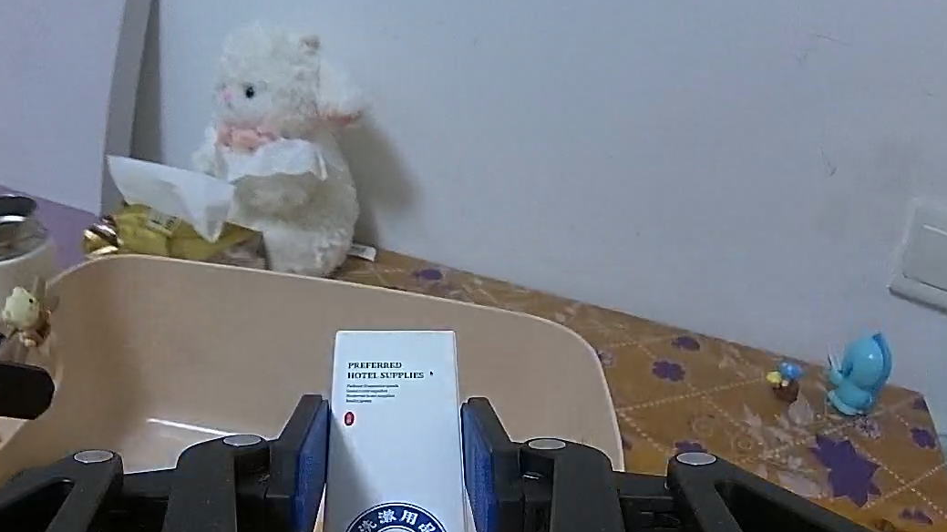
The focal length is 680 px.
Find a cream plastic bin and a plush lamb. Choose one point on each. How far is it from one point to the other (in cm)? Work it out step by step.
Cream plastic bin: at (165, 356), depth ≈ 39.0 cm
Plush lamb: at (282, 105), depth ≈ 54.1 cm
Difference in the image plane ≈ 18.9 cm
Depth difference = 54.1 - 39.0 = 15.1 cm
Straight-line distance = √(difference in the image plane² + depth difference²) = √(18.9² + 15.1²) = 24.2 cm
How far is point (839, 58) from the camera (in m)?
0.437
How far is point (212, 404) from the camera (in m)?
0.398
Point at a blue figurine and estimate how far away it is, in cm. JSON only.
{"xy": [859, 376], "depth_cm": 44.3}
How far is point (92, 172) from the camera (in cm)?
66.9
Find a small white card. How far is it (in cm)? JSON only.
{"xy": [393, 479], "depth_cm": 12.5}
